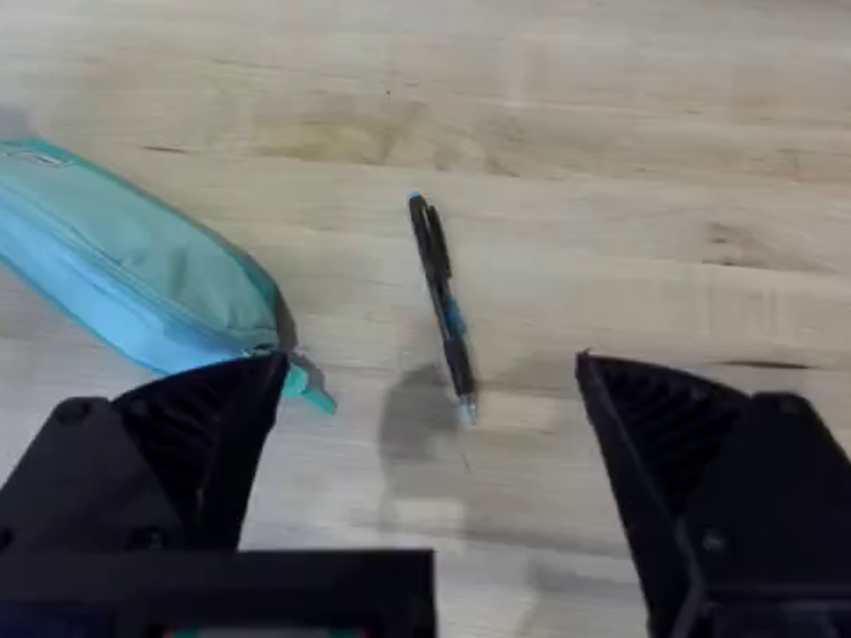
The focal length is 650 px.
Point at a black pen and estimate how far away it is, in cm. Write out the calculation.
Location: (424, 215)
Edge pixels: (420, 197), (473, 420)
Size in pixels = √((473 − 420)² + (420 − 197)²) = 229 px
Physical size ≈ 14.3 cm
Distance = focal length × physical size ÷ size in pixels = 650 × 14.3 ÷ 229 = 40.6 cm
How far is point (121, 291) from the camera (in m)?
0.33
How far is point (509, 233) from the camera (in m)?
0.41
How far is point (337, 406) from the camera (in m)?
0.40
